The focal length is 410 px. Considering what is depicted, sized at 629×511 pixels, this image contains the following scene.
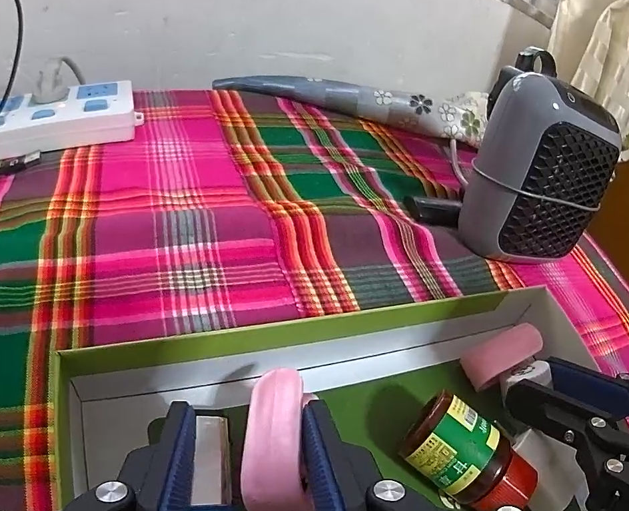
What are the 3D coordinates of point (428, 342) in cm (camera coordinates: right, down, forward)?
(5.7, 4.1, 19.4)

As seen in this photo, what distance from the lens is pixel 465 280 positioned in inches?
9.80

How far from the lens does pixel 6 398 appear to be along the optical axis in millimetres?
120

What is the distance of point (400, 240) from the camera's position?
0.26 m

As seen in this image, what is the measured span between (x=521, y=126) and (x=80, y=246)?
9.83 inches

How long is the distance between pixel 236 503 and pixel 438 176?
31.2 centimetres

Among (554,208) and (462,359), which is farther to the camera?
(554,208)

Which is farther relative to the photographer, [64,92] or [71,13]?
[71,13]

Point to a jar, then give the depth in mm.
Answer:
(463,451), 127 mm

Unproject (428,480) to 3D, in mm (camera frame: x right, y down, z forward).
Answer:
(49, 88, 144)

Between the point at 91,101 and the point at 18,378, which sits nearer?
the point at 18,378

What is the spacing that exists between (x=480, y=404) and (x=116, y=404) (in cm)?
16.3

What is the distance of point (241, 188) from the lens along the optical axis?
0.859ft

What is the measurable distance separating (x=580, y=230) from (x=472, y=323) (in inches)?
5.79

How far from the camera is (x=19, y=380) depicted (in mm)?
127

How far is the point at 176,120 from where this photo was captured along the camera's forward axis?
0.32 meters

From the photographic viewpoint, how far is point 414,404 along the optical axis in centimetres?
17.0

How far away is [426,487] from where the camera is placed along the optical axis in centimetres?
14.2
